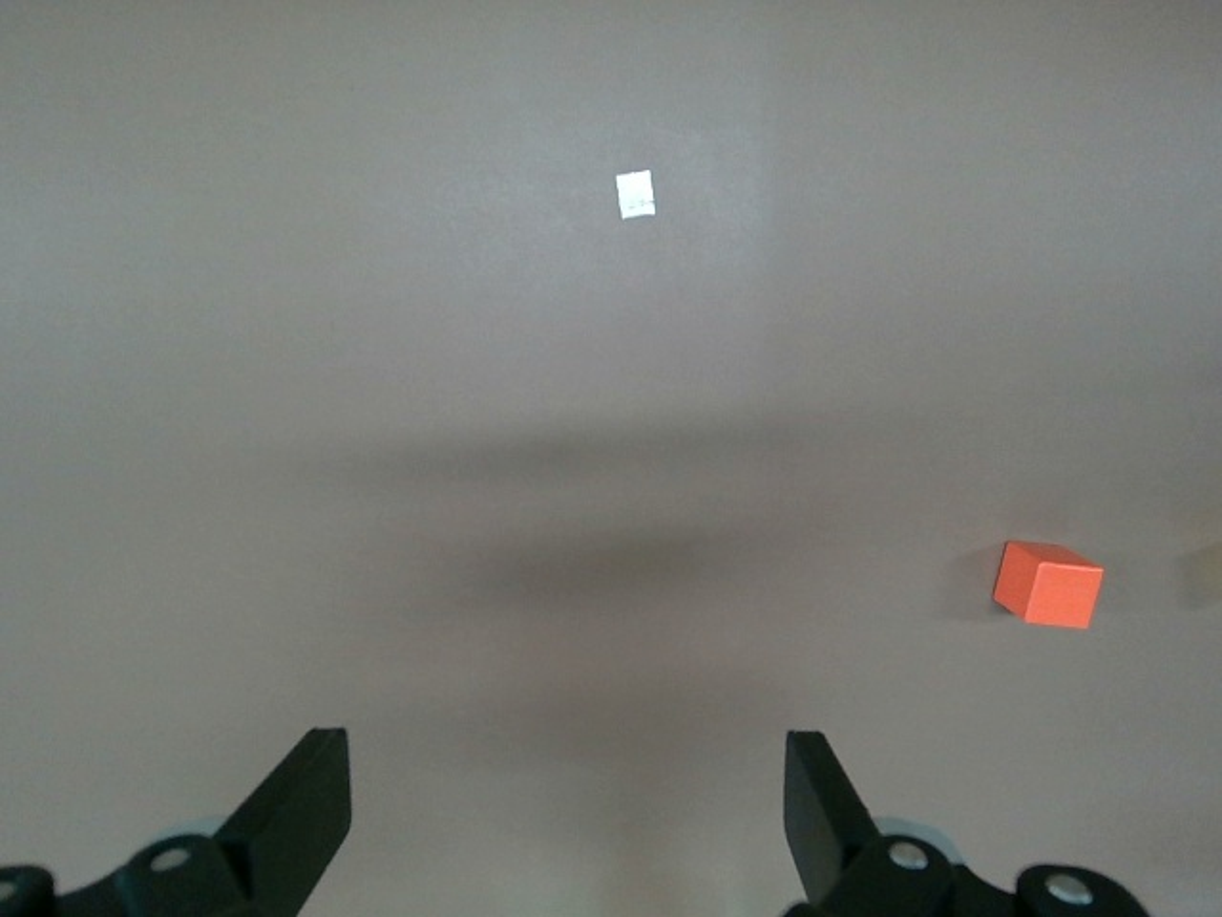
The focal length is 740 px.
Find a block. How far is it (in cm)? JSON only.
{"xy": [1051, 583], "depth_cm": 53.9}
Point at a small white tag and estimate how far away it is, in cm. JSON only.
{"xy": [634, 186], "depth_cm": 51.7}
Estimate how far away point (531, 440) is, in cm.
55.7
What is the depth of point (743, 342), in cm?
54.4
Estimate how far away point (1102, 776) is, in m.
0.64
